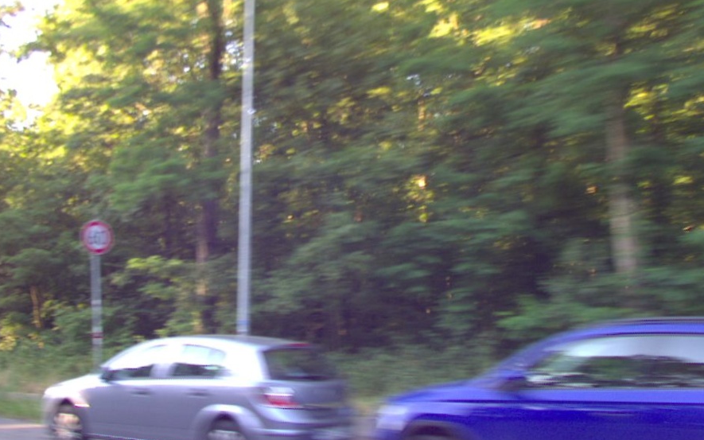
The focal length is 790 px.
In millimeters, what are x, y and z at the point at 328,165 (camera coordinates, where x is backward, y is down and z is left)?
(-15943, -1023, 508)

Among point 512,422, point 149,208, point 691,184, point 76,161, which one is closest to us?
point 512,422

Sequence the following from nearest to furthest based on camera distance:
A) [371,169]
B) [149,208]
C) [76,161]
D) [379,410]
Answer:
1. [379,410]
2. [371,169]
3. [149,208]
4. [76,161]

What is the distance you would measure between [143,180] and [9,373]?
6853 mm

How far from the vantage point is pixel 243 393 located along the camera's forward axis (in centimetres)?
771

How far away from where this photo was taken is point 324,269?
51.7ft

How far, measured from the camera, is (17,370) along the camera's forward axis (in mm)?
20159

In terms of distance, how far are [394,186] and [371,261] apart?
57.5 inches

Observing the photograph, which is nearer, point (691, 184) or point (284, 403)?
point (284, 403)

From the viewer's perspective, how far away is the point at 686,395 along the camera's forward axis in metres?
5.58

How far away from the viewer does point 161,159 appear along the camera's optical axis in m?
17.2

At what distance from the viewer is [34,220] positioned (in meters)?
24.3

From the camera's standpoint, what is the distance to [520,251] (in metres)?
16.4

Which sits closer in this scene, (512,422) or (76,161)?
(512,422)

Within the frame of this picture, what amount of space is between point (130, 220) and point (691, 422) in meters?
17.7

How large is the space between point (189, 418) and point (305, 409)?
126 cm

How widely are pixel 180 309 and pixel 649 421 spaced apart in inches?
701

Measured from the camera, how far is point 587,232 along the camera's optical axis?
16.3 metres

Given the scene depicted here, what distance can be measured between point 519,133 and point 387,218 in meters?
3.00

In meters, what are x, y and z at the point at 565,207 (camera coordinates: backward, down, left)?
(-16.49, -0.20, -4.16)

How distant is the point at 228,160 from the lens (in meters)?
17.2

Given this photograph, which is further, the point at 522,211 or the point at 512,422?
the point at 522,211

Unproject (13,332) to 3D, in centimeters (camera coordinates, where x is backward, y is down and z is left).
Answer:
(-2535, 361, 1137)
